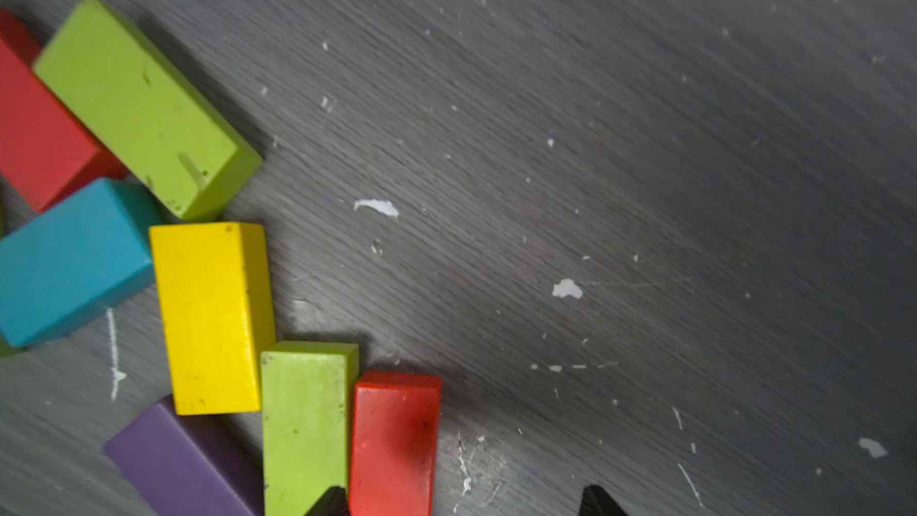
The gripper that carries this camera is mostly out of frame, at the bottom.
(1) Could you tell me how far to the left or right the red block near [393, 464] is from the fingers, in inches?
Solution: left: 1.1 inches
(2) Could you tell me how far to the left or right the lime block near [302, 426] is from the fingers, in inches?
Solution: left: 2.3 inches
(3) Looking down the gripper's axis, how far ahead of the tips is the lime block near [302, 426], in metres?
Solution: 0.027 metres
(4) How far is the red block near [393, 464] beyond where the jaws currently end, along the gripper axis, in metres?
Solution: 0.023 metres
